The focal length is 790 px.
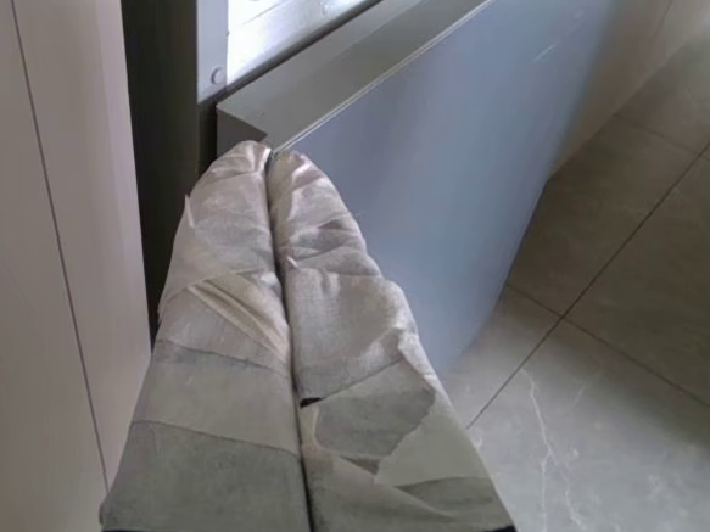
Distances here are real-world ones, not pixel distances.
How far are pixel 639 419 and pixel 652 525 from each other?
0.172 metres

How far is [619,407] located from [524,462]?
0.637ft

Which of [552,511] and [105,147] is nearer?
[105,147]

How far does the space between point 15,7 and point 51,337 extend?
24.0cm

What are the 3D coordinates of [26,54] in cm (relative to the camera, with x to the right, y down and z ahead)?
(-15.8, -10.2, 35.7)

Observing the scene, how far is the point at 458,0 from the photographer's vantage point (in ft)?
1.988

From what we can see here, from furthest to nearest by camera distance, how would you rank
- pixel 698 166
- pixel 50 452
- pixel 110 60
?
1. pixel 698 166
2. pixel 50 452
3. pixel 110 60

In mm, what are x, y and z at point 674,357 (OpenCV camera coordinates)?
(506, 146, 1433)

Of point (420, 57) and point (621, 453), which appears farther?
point (621, 453)

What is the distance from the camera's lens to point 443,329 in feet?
3.559

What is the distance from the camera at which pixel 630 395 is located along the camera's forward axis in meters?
1.374

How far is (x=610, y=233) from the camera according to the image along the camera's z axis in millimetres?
1600

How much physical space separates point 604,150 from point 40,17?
154.9 cm

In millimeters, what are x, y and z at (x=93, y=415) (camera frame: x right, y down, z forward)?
(-207, 119, 608)

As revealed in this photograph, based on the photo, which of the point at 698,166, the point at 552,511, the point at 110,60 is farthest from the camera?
the point at 698,166

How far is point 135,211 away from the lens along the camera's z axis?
0.513m

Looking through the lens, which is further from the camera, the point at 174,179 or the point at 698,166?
the point at 698,166

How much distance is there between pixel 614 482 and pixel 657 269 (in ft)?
1.487

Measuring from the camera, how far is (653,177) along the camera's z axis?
67.61 inches

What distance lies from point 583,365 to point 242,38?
105.3 centimetres

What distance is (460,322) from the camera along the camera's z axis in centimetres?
114.7

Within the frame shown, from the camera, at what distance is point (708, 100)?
1909 millimetres

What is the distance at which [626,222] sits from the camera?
1.625 meters
